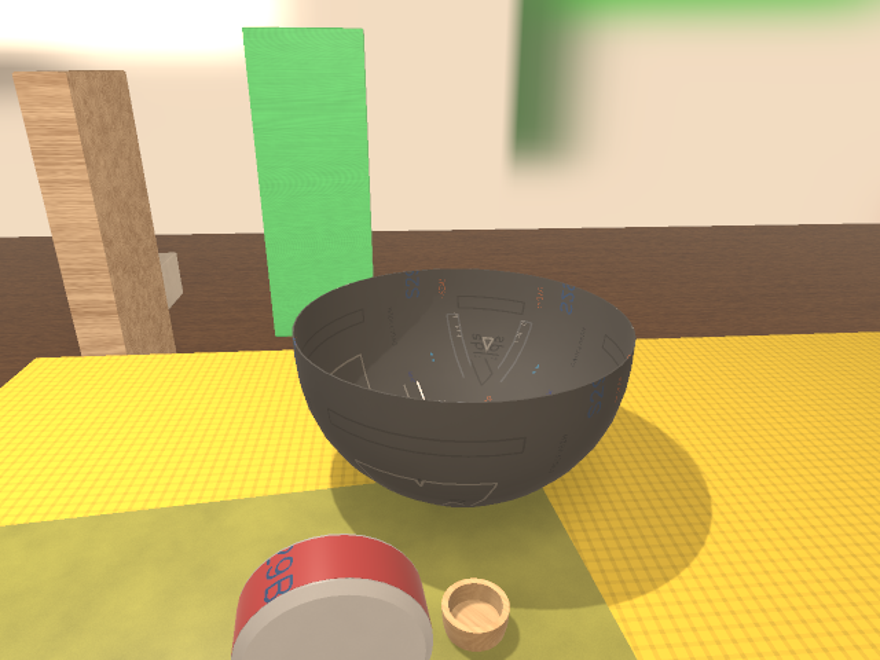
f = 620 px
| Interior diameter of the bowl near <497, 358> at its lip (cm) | 23.0 |
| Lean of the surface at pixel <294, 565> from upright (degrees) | 71 |
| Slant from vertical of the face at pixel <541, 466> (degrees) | 20 |
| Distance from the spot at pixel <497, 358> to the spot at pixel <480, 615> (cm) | 24.9 |
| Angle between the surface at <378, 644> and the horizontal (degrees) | 90 |
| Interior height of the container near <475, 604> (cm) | 1.1 |
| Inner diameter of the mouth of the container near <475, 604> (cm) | 2.9 |
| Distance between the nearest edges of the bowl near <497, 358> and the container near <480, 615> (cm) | 4.7 |
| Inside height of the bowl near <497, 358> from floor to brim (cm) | 10.5 |
